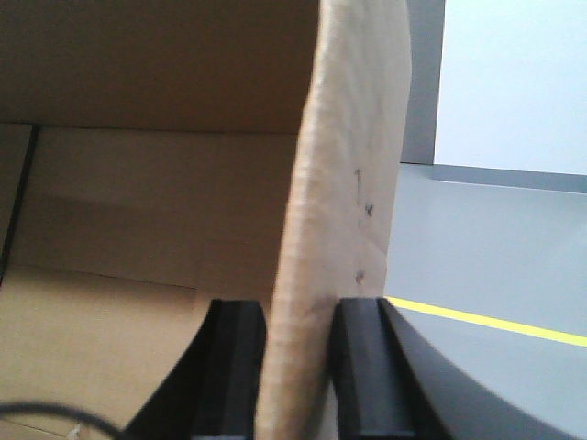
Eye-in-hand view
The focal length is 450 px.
- Distance of the point at (359,166) from the lens? [inches] A rough figure will do.
- 5 inches
- In this picture, how far from the camera is the point at (251,133)? [inches] A rough figure will do.
- 16 inches
- How far back from the lens is the point at (140,365)? [inches] A rough figure will do.
- 14 inches
- What's the length of the vector from the point at (16,181) to the point at (140,365)? [inches] A rough figure will do.
- 8 inches
- what is distance of the point at (326,216) to the camera
[inches] A rough figure will do.
- 4 inches
- Depth to the point at (356,39), please. [inches] A rough figure will do.
- 4 inches
- What's the z-distance of the point at (168,172) from the camera? [inches] A rough figure will do.
- 15 inches
